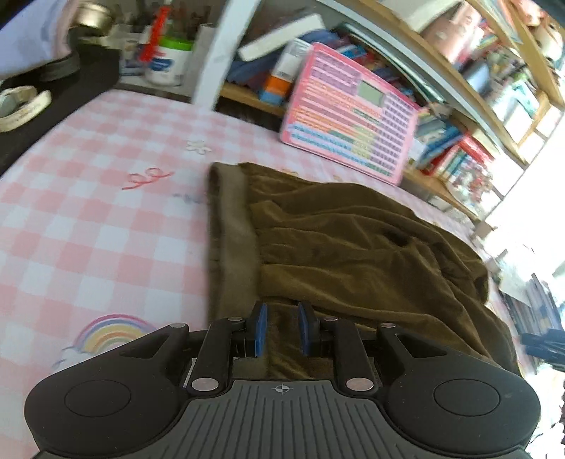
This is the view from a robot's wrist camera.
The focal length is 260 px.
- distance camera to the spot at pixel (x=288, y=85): 17.1 inches
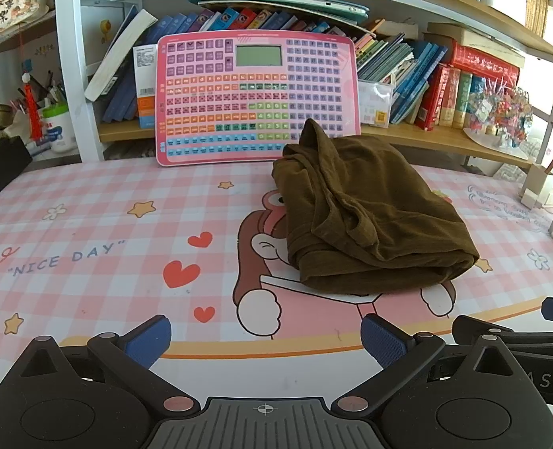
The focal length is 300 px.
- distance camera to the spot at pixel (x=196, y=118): 16.2 inches
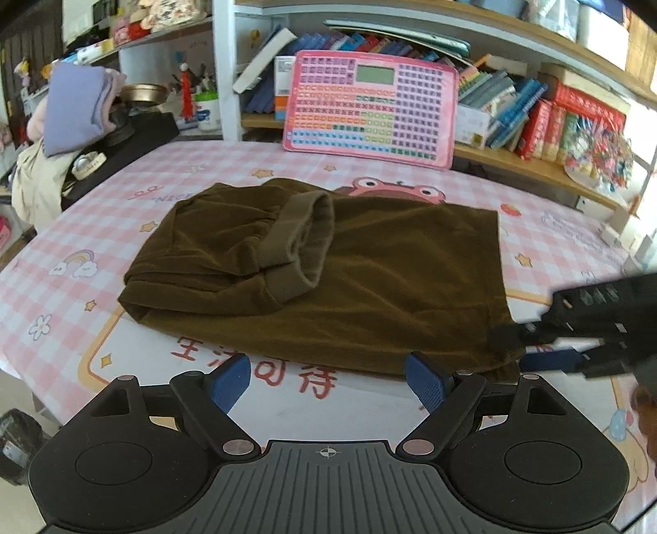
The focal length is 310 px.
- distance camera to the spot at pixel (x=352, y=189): 17.0 inches
